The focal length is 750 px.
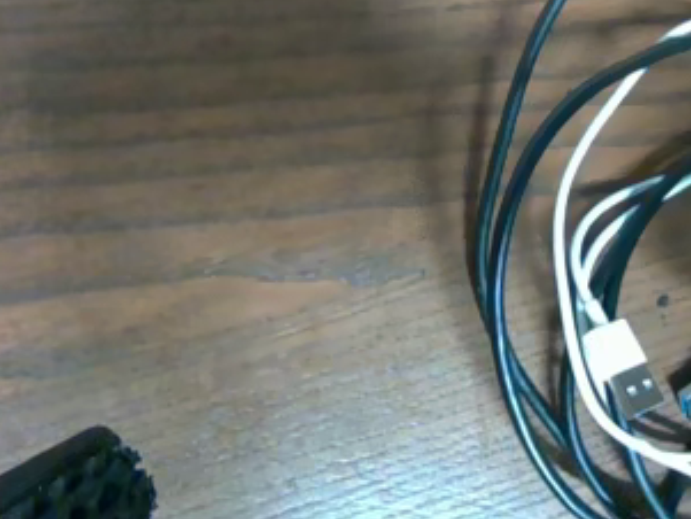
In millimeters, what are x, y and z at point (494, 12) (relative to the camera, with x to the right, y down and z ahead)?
(47, -78, 228)

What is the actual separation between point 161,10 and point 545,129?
11.5 centimetres

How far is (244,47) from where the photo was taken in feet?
0.725

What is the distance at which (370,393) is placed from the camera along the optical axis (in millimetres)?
216

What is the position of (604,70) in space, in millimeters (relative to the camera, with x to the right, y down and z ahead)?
(83, -61, 228)

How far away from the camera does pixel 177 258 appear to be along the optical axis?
215 millimetres

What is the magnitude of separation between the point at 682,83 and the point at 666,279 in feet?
0.220

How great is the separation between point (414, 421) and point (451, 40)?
11.5cm

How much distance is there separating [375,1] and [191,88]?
60 millimetres

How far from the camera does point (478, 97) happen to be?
22.6 cm

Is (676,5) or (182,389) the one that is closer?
(182,389)

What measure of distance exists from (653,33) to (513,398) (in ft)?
0.427

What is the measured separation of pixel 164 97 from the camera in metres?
0.218

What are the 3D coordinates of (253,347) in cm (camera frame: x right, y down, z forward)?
(-2.4, 2.4, 21.5)

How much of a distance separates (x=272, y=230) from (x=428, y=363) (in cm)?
5.8

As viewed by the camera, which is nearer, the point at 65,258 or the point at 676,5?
the point at 65,258

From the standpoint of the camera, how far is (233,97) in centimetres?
22.0

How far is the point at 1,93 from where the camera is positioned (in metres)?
0.215

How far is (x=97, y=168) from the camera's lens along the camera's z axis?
21.5cm

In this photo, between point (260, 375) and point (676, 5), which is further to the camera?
point (676, 5)

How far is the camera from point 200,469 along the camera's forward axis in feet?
0.694
